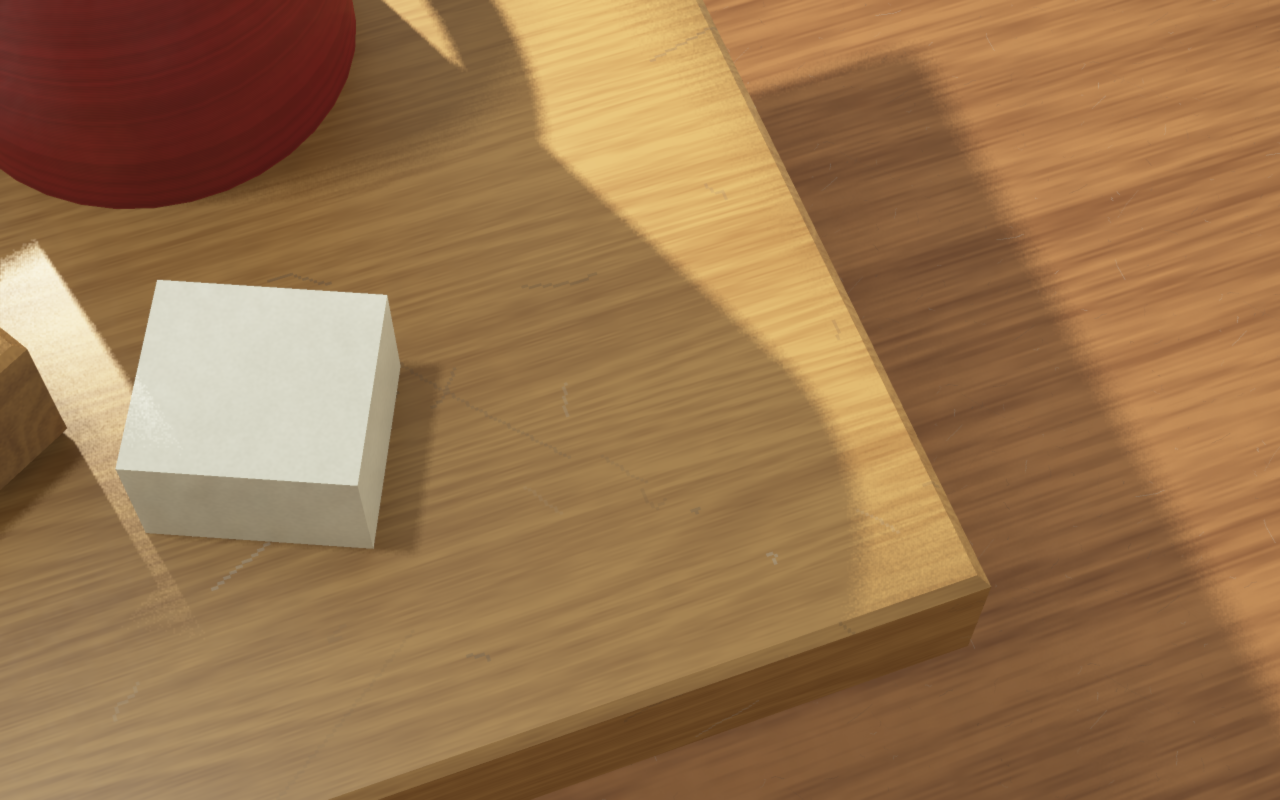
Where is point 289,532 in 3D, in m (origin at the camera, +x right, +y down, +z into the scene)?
(-0.057, 0.022, 0.333)

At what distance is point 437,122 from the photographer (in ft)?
1.244

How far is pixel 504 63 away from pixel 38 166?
0.088m

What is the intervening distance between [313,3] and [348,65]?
2.9 cm

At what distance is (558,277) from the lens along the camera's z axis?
363mm

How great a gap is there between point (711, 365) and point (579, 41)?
75mm

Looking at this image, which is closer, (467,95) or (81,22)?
(81,22)

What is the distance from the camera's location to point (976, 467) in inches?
41.97

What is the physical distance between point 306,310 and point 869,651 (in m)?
0.109

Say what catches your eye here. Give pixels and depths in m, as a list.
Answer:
- block [261,414]: 0.322 m

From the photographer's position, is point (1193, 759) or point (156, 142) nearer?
point (156, 142)

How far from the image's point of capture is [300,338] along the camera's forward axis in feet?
1.080

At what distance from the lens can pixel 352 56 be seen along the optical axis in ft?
1.265

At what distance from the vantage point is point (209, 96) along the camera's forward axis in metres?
0.348

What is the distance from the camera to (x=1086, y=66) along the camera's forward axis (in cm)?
119.5

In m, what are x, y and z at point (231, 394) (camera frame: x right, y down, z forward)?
(-0.065, -0.001, 0.324)

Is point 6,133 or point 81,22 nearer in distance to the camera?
point 81,22

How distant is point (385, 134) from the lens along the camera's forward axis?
0.378 m
